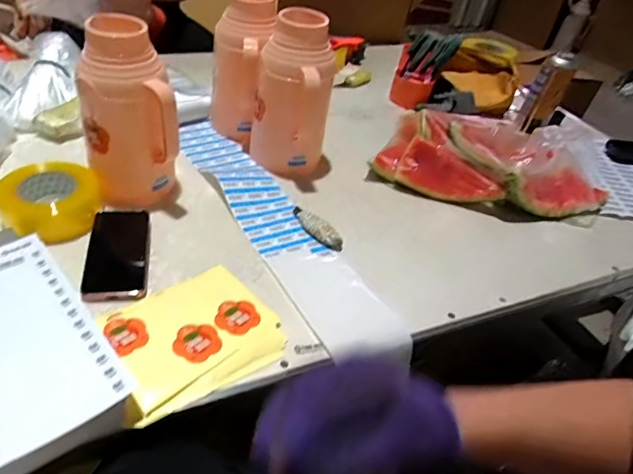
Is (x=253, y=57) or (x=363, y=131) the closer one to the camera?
(x=253, y=57)

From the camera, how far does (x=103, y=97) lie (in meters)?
0.574

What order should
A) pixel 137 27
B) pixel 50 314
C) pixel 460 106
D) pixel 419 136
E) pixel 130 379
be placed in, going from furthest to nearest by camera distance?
pixel 460 106 → pixel 419 136 → pixel 137 27 → pixel 50 314 → pixel 130 379

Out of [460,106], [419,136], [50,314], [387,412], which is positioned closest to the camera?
[387,412]

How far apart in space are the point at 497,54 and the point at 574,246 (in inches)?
22.86

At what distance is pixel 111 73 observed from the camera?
22.38 inches

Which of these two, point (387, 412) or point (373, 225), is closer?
point (387, 412)

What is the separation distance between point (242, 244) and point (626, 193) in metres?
0.748

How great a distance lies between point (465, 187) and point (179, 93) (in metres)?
0.588

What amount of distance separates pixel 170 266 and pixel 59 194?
227mm

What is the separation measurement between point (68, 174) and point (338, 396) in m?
0.568

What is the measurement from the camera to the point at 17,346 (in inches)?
16.70

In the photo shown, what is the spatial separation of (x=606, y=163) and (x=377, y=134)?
47.5 cm

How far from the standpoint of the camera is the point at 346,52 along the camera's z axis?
3.976 feet

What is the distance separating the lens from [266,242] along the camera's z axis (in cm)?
66.8

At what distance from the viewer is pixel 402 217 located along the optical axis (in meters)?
0.794

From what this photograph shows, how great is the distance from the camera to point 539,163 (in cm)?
82.8

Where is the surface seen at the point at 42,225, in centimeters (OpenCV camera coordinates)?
(-37.8, -1.6, 58.3)

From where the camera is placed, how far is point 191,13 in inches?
58.97

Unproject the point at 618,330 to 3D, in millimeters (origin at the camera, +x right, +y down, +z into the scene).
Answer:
(529, 167, 868)

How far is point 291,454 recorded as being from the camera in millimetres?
255

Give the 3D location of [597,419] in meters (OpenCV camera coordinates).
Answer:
(0.211, 0.140, 0.368)

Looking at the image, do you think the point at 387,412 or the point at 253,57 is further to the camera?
the point at 253,57
